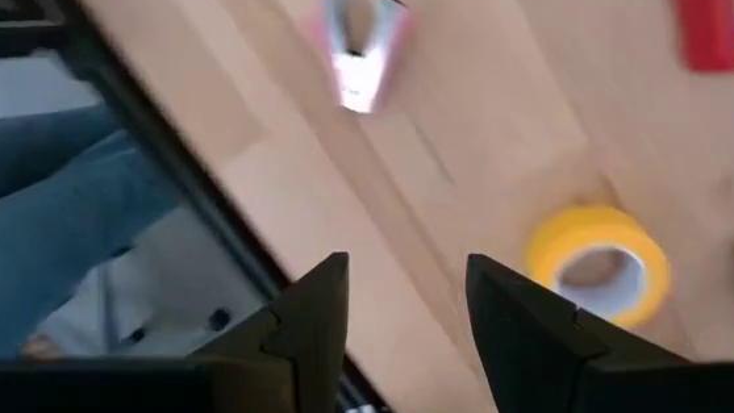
Question: Taking depth into account, what's the distance between the point at (247, 282) and the point at (347, 128) (m)?
Answer: about 0.121 m

Question: Taking depth into account, what's the distance between the point at (232, 249) and the point at (274, 62) (m)?
Answer: about 0.116 m

Question: Taking depth into account, what's the distance between the point at (517, 326) and the point at (592, 321) (m)?
Answer: about 0.013 m

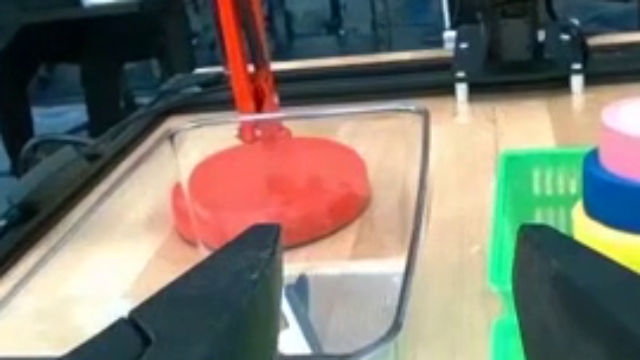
Question: Taking depth into account, what's the distance between the point at (349, 176) and the point at (119, 31) (m)?
Answer: about 2.058 m

Question: Taking depth into account, what's the distance between the point at (612, 183) and the point at (619, 311) (m)?
Answer: about 0.321 m

Question: Taking depth into account, what's the distance between the point at (39, 34) and the point at (77, 332) (m)?
Answer: about 2.340 m

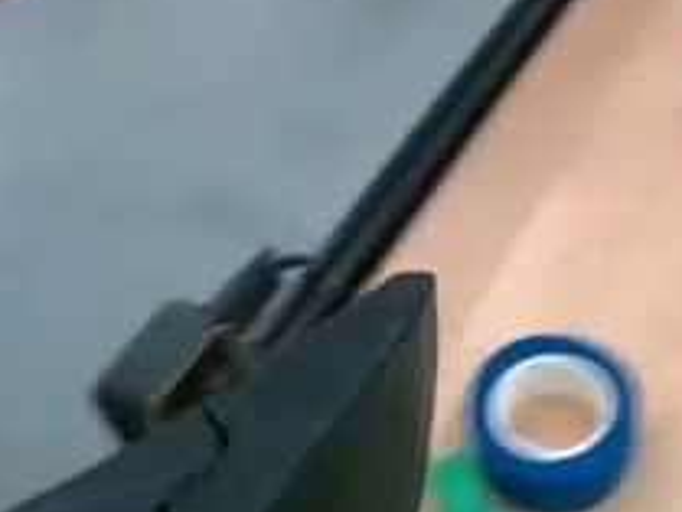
Question: Taking depth into account, what's the distance between the point at (96, 487) and the point at (543, 14) (m)?
Answer: about 0.528 m

Question: Taking depth into account, what's the distance between the point at (243, 167) and the point at (494, 366) (m)?
Answer: about 1.496 m

Question: Taking depth into account, what's the distance between the point at (553, 21) and the point at (174, 115) (m)?
Answer: about 1.478 m

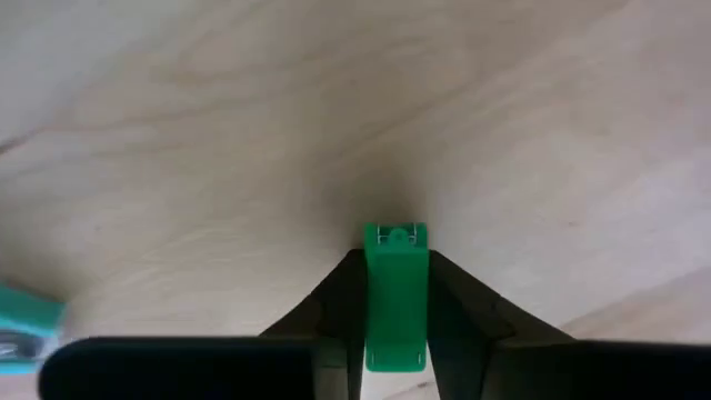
Question: Taking depth into account, what's the distance between the point at (257, 16) and the point at (233, 99) (m)?
Answer: about 0.020 m

Question: Taking depth into account, what's the distance between the point at (553, 208) and the point at (288, 129) (m)?
Answer: about 0.083 m

Question: Taking depth into account, what's the distance between the point at (30, 186) and the point at (187, 196) (m)?
Answer: about 0.040 m

